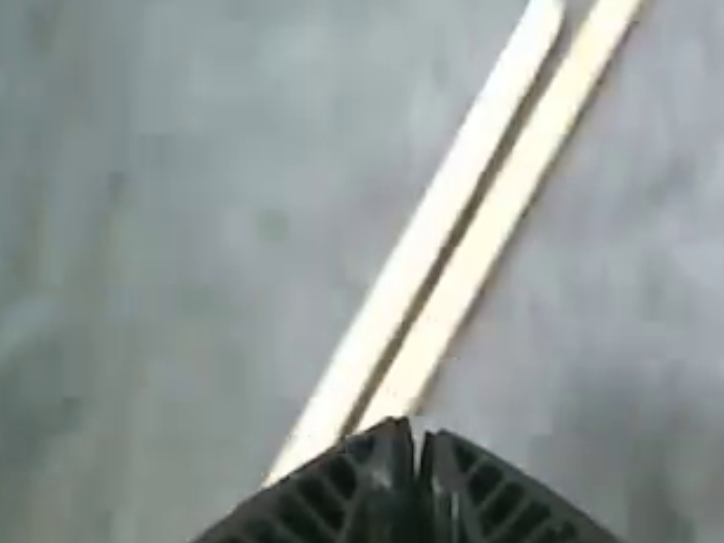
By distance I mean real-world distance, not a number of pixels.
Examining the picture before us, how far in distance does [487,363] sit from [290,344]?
0.031m

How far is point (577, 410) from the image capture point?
0.164 metres

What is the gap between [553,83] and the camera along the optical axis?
0.545 ft

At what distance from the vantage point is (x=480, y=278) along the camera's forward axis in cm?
16.5

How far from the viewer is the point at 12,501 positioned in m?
0.168

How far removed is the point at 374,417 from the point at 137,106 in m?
0.060

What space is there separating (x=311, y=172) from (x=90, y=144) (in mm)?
34

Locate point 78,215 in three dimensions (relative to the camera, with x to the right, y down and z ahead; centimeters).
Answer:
(-4.3, -0.9, 17.0)

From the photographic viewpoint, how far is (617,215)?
0.544ft

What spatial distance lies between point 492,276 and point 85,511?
0.071 meters

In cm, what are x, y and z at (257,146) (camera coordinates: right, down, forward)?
(-1.6, -1.9, 16.9)

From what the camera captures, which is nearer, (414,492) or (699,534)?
(414,492)

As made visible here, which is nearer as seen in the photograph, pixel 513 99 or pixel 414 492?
pixel 414 492

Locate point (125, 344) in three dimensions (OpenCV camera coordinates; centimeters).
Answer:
(-3.6, 1.1, 16.8)

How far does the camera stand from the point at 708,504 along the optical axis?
0.162 m

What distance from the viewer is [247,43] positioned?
170mm

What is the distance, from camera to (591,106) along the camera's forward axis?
0.548 ft

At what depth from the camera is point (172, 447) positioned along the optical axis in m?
0.167

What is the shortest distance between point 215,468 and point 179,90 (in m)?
0.059

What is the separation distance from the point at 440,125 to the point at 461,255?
2.1 centimetres

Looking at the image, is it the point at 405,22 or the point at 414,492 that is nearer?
the point at 414,492
